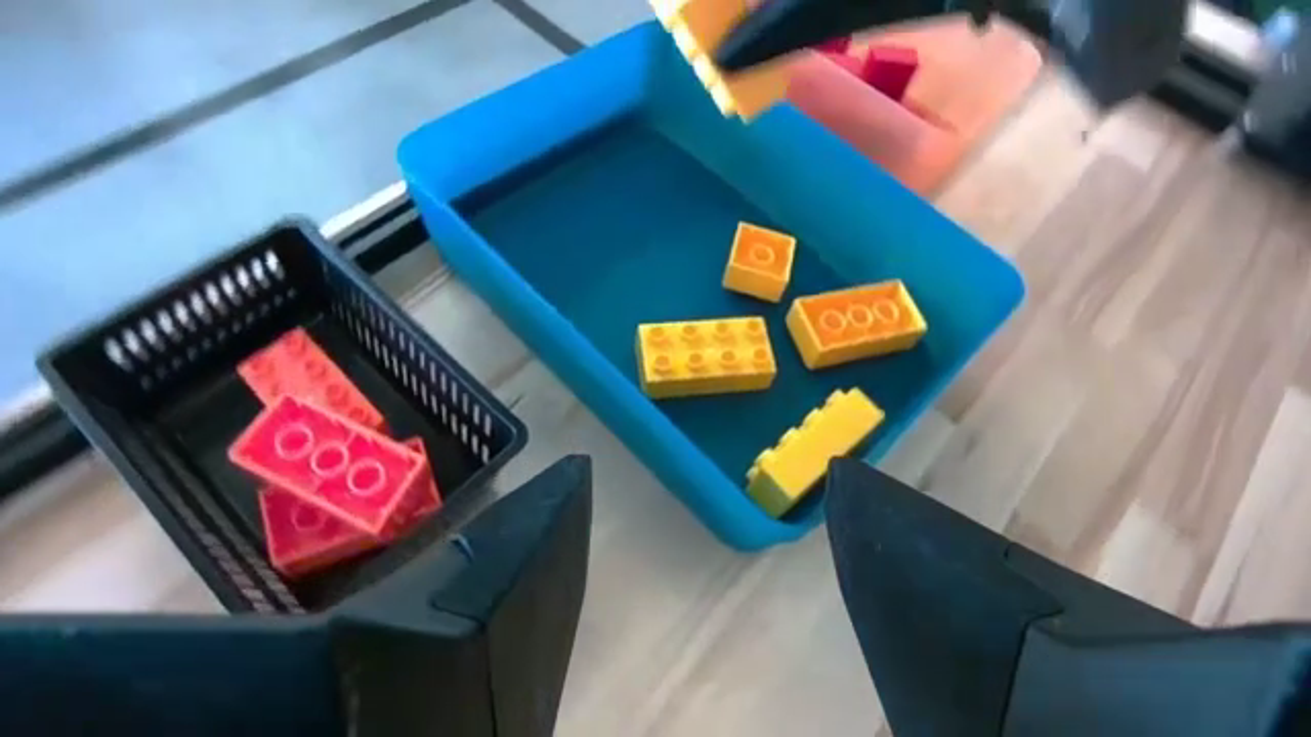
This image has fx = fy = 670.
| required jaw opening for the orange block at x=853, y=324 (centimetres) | 4 |
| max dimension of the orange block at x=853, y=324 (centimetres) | 7 |
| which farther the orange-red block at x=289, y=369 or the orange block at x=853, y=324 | orange block |
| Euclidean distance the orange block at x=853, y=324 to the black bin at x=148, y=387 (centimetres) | 32 |
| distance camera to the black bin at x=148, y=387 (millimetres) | 281 |
